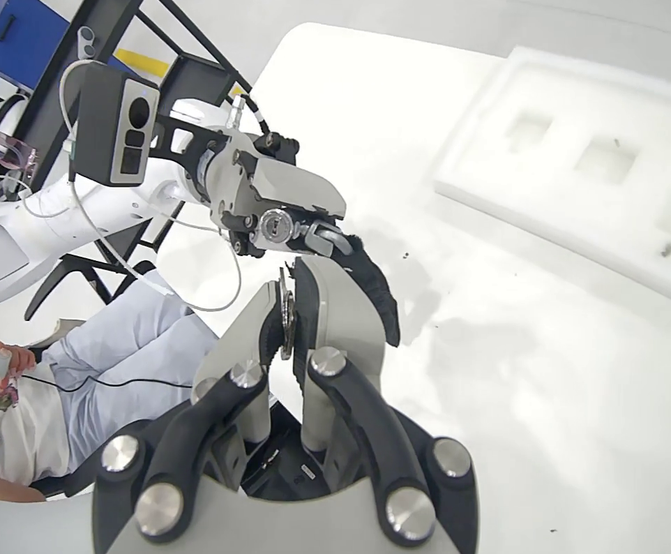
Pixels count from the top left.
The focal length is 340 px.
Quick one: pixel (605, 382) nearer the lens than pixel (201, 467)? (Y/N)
N
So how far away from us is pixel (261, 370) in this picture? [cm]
8.3 centimeters
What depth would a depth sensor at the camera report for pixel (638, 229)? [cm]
35.9 centimeters
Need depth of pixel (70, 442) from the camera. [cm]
66.3 centimeters
